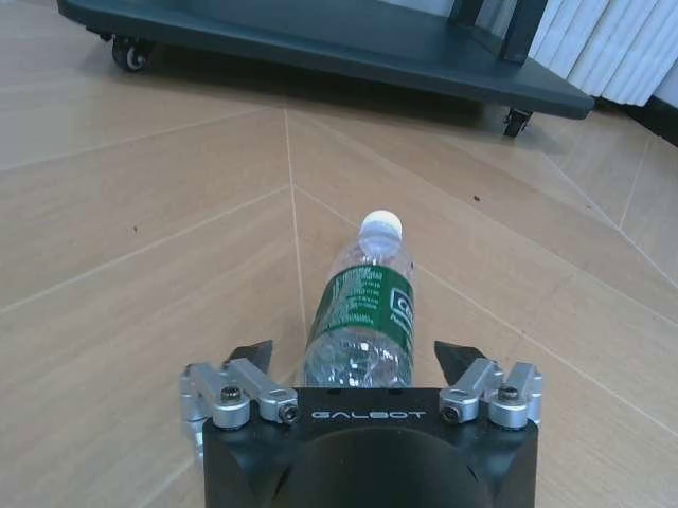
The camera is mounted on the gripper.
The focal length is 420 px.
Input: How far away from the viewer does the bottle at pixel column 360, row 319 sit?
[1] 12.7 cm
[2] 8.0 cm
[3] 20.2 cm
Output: [3]
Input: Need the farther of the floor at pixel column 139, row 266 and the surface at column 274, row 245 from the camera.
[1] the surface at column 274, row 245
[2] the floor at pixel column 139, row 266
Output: [1]
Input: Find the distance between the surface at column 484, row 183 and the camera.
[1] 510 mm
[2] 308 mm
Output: [1]
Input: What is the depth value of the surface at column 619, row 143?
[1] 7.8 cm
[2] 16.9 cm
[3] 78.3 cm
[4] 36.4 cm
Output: [3]
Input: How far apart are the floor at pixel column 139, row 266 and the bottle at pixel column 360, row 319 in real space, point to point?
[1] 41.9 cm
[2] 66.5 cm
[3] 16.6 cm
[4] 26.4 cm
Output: [3]
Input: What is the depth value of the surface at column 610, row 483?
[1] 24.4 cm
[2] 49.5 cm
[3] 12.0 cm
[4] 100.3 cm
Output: [1]
